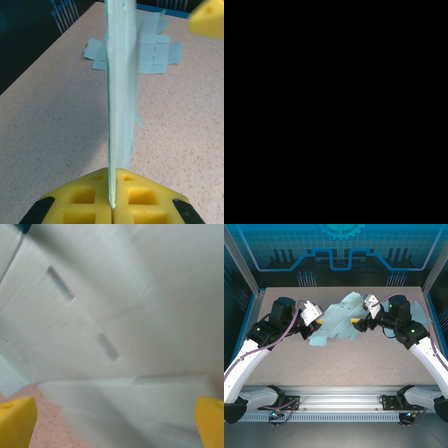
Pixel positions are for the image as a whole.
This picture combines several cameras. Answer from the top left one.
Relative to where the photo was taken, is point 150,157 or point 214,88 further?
point 214,88

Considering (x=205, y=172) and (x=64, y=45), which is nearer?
(x=205, y=172)

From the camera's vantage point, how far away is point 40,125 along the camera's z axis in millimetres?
509

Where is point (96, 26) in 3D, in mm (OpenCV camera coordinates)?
(-60, -336, 713)

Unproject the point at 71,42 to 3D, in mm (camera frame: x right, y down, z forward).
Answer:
(-154, -262, 683)

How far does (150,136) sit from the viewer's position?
44.8 centimetres

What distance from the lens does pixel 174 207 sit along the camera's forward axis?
0.06m

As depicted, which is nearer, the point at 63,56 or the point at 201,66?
the point at 201,66

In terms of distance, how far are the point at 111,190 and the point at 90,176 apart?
1.9 cm

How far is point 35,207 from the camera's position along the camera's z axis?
5.8 cm

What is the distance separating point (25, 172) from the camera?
1.459 feet

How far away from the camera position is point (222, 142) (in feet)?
1.36

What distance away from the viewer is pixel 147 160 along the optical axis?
0.42 meters

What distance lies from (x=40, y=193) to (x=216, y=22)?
1.474 feet

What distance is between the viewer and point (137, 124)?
0.47 m

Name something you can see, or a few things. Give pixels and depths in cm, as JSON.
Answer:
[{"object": "spare flat blank", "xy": [141, 51], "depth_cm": 60.3}]

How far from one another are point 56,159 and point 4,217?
162 millimetres

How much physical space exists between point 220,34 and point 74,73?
51.2cm
